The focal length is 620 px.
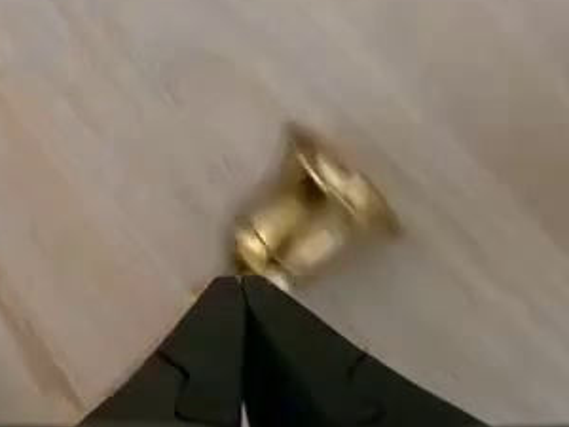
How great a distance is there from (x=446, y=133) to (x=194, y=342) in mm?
81

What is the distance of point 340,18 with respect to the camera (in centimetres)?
13.9

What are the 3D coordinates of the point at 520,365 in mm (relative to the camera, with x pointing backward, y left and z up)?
(-140, -48, -32)

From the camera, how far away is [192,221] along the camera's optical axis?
0.16m

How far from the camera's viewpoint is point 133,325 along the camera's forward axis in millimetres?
176

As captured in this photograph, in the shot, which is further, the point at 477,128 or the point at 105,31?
the point at 105,31

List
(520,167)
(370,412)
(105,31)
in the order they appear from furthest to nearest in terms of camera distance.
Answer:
(105,31) > (520,167) > (370,412)

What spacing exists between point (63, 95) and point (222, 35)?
0.05 m

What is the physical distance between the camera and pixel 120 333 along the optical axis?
17.9cm

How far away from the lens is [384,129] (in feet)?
0.46

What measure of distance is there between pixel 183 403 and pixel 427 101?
0.10m

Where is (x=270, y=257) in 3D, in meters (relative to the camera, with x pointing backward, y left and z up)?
(-0.145, 0.004, -0.010)

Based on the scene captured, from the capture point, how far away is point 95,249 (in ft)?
0.58

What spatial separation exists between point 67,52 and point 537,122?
0.12 m

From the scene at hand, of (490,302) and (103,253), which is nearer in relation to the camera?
(490,302)

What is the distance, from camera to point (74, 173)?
17.4 cm

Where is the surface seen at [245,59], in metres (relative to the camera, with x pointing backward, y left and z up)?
(-0.149, 0.010, 0.037)

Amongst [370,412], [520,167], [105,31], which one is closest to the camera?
[370,412]

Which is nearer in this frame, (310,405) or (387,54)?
(310,405)

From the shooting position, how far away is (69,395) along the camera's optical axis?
19.1cm

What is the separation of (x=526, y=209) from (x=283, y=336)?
7.3 centimetres

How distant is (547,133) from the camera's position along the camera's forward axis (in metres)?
0.13

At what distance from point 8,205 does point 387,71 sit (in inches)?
4.88
